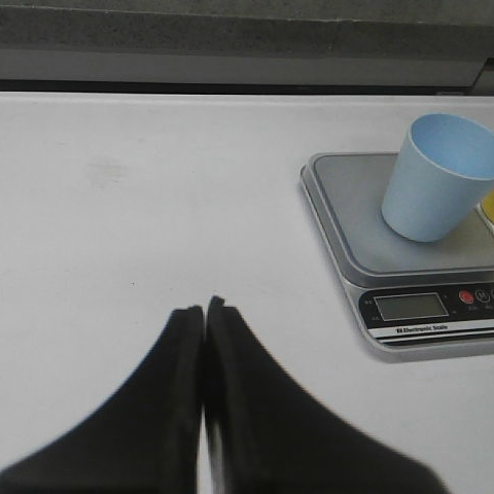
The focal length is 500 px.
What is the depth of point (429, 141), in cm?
40.3
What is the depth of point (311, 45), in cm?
56.2
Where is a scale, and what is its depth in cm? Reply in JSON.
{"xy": [415, 262], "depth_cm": 40.2}
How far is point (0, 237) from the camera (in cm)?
41.9
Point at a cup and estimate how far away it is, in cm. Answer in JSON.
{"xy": [443, 177], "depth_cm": 35.5}
